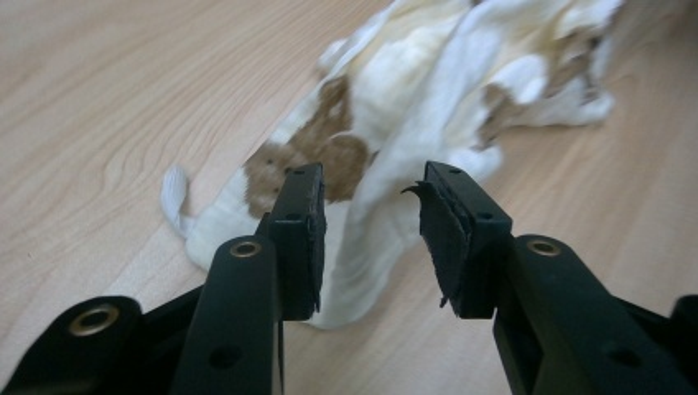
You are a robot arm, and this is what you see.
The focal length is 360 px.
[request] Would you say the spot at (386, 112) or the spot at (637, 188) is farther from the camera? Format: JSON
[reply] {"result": "spot at (637, 188)"}
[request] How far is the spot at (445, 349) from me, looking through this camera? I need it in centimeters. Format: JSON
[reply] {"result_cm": 14.1}
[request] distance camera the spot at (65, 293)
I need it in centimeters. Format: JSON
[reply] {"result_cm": 13.5}
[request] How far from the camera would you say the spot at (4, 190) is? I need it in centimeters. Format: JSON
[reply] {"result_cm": 15.0}
